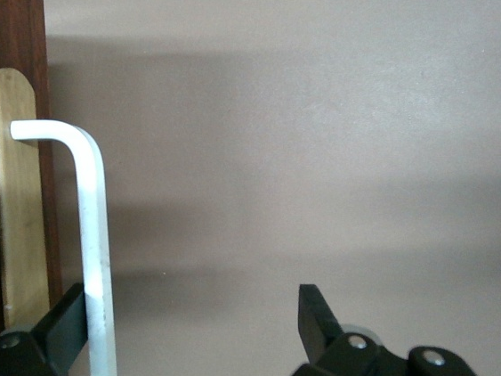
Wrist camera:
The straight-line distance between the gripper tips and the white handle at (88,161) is 84 mm.
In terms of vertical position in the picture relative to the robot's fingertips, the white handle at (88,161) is further up.
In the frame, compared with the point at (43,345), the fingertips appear higher.
